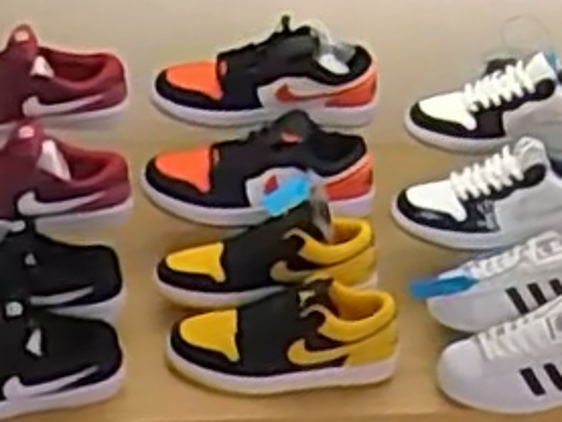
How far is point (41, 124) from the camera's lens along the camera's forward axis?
1.496 m

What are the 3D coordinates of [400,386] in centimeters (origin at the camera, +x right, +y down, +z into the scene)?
(14.2, 21.0, 143.2)

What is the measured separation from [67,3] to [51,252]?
353mm

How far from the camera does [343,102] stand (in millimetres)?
1548

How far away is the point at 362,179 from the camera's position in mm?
1495

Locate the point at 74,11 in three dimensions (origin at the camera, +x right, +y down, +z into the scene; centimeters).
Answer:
(-25.6, -25.2, 157.8)

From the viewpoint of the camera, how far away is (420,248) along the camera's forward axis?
4.847 feet

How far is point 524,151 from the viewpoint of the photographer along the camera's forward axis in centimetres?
146.9

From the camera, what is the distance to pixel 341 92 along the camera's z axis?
5.059 ft

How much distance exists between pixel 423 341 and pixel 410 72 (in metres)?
0.361

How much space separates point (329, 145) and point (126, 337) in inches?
13.07

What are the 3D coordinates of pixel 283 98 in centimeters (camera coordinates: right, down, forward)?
(0.4, -14.1, 152.8)

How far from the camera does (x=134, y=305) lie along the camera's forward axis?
1.478 meters

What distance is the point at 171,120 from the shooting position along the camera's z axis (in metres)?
1.561

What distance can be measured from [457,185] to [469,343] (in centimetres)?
20.6

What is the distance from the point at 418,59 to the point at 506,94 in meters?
0.128

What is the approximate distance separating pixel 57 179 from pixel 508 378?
57.0 cm

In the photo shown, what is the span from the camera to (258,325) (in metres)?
1.389
